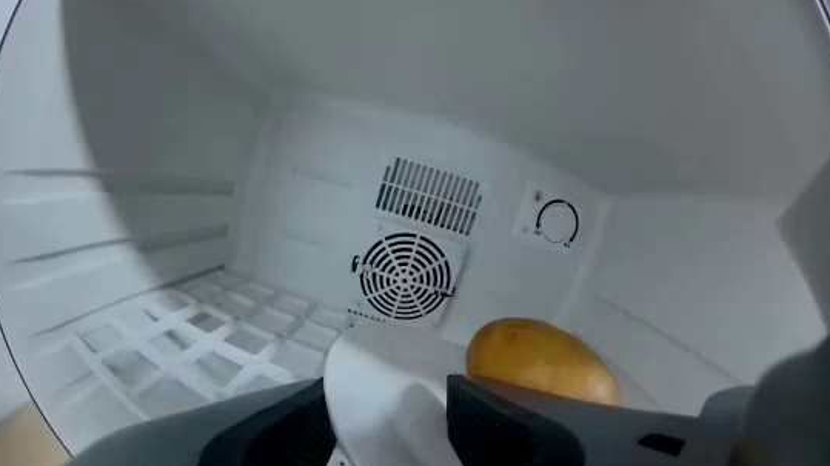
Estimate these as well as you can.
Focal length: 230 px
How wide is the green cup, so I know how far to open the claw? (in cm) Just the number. Not found
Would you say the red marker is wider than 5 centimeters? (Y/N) Can't see any red marker
Find the fan grille. Give the pixel, then the depth in cm. column 405, row 277, 18.3 centimeters
